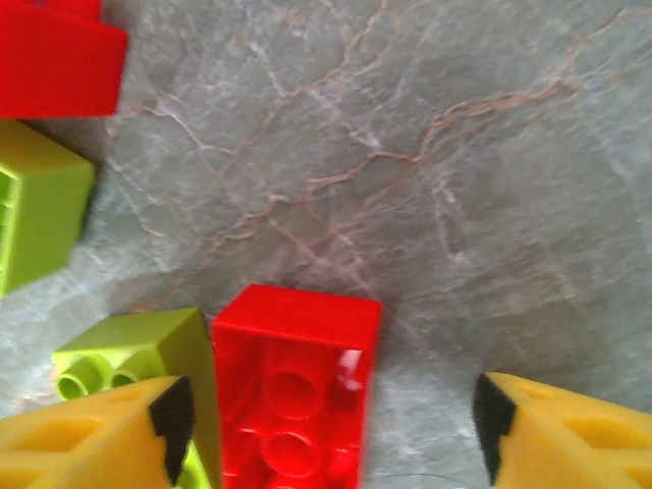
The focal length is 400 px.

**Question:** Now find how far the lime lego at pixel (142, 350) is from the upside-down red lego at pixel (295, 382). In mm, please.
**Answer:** 36

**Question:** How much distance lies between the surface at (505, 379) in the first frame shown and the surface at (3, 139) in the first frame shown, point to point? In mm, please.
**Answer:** 120

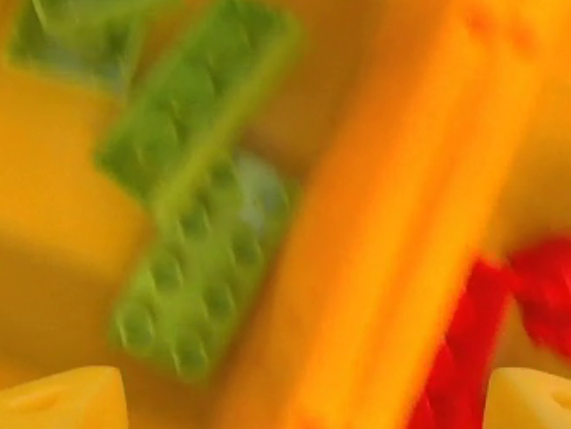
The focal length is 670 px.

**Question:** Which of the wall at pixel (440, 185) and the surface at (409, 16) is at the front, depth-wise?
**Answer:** wall at pixel (440, 185)

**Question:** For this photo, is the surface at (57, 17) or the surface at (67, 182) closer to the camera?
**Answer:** surface at (57, 17)

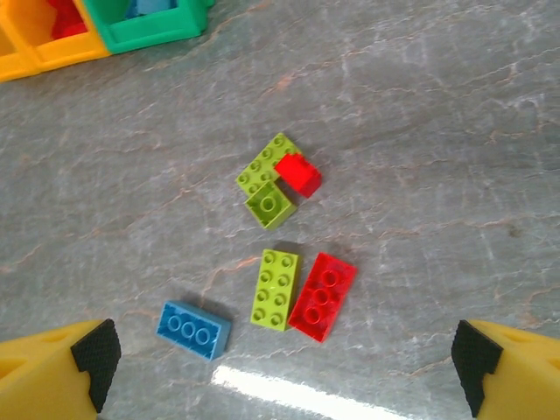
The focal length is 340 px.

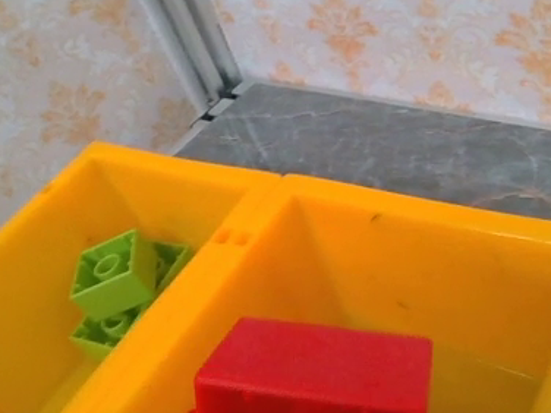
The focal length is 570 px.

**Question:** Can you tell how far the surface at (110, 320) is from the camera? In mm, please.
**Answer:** 273

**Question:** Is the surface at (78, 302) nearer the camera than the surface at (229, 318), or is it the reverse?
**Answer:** surface at (229, 318)

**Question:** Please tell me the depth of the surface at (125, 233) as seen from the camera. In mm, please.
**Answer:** 277

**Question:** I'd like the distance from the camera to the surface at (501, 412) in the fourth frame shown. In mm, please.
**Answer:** 196

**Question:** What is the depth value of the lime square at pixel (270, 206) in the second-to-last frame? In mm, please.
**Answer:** 310

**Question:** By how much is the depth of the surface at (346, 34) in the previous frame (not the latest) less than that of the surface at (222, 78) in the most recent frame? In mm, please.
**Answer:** 177

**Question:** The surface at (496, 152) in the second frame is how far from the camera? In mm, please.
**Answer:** 133

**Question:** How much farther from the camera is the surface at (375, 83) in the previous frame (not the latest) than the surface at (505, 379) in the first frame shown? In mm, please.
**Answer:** 223

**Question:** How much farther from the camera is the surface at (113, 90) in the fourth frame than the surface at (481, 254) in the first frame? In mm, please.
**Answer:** 380

